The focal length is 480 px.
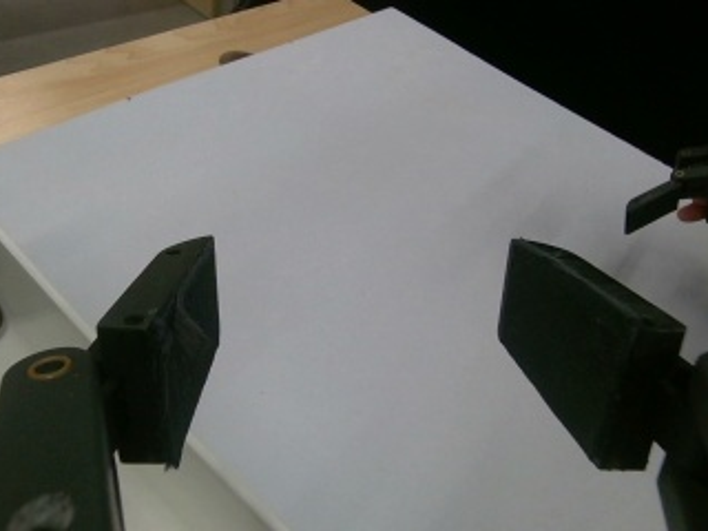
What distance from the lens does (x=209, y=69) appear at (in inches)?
16.94

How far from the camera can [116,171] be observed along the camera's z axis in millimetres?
325

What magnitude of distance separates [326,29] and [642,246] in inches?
15.35

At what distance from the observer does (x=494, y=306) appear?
348mm

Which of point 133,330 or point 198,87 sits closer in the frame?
point 133,330

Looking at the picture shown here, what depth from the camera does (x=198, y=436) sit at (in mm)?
234

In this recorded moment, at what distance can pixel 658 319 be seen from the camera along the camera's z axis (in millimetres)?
75

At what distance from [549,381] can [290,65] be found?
45.1 centimetres

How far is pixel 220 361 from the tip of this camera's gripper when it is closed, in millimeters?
175

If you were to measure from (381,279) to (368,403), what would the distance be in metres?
0.092

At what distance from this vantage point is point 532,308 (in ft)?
0.327

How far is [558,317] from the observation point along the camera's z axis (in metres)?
0.091

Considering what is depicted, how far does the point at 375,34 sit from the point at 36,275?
1.668 feet

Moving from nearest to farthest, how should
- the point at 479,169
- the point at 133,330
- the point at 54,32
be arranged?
1. the point at 133,330
2. the point at 479,169
3. the point at 54,32

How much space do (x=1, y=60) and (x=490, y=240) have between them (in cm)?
166.0

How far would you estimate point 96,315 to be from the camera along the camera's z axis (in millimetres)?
255

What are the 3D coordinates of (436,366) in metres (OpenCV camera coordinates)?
(0.051, 0.062, 0.303)

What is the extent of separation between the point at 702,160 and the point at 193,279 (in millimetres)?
389

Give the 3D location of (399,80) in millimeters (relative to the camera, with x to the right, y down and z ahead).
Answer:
(47, -195, 512)

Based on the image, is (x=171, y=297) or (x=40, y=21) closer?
(x=171, y=297)

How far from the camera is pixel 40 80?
0.391 m

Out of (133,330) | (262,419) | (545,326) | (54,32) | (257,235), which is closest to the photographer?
(133,330)

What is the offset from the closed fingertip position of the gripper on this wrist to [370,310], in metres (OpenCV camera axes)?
(0.010, 0.027, 0.203)

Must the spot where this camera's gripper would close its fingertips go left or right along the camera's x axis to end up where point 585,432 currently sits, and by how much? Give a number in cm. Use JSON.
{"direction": "right", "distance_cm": 3.9}

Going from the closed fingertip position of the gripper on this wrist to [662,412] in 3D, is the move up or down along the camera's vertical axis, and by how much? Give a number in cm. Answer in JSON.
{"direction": "down", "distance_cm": 2.0}

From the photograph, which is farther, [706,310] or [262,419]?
[706,310]

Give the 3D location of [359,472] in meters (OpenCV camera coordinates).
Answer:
(0.002, 0.107, 0.248)
